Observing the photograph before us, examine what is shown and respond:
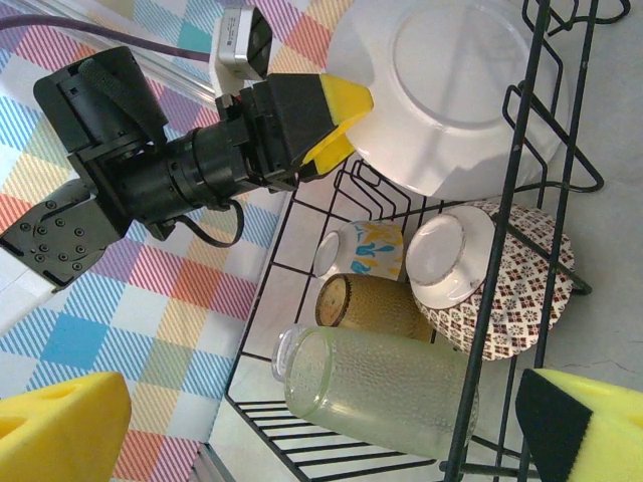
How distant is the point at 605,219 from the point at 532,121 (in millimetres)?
87

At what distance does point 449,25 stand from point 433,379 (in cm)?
27.1

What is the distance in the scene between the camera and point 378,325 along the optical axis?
1.011 ft

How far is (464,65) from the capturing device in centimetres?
30.2

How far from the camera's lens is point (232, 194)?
300 mm

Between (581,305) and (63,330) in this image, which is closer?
(581,305)

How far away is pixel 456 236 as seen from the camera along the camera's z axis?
0.251 meters

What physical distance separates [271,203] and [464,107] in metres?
0.715

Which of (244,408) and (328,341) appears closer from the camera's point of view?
(328,341)

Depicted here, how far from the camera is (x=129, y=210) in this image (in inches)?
11.65

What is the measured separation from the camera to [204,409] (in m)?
0.827

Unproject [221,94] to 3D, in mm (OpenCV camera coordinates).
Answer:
(-69, -107, 284)

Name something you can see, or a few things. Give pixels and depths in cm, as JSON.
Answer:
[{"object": "pale-green cup", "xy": [402, 392], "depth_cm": 23.9}, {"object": "patterned cup", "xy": [364, 249], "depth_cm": 39.2}, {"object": "patterned bowl", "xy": [517, 291], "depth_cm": 23.4}, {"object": "amber cup", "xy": [387, 306], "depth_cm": 31.4}]

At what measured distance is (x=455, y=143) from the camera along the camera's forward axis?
281 millimetres

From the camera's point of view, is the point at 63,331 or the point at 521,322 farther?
the point at 63,331

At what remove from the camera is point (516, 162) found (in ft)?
0.631

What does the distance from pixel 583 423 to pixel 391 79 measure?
0.270 metres

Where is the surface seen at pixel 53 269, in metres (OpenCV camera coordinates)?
(-0.195, 0.020, 0.290)
